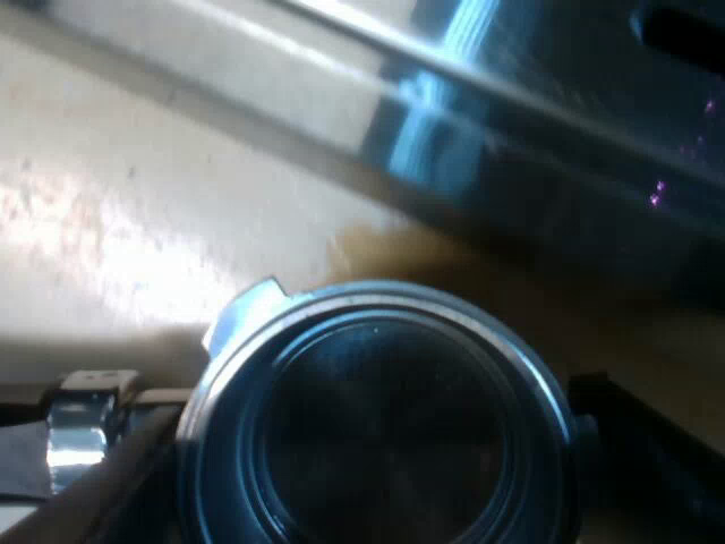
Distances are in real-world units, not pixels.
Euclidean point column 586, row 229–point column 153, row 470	9.5cm
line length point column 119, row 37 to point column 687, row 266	12.6cm
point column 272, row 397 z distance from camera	11.6cm
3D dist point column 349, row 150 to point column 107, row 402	7.0cm
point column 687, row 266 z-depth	13.9cm
